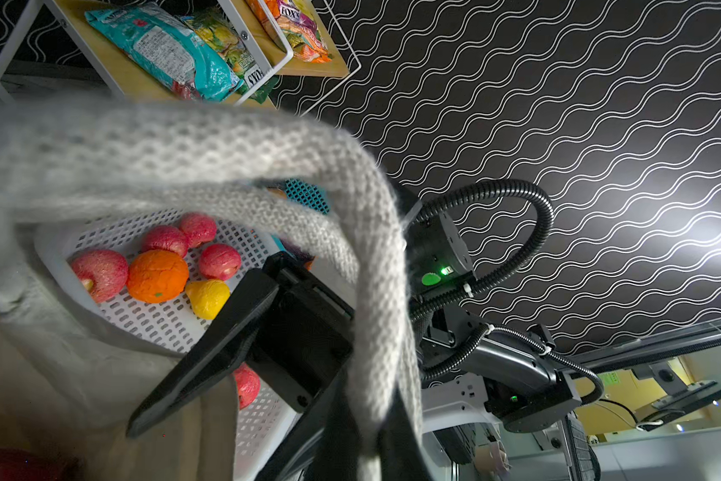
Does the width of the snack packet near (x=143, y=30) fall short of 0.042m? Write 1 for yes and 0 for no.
0
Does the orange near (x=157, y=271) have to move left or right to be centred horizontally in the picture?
right
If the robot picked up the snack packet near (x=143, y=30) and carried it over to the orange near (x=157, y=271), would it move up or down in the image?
down
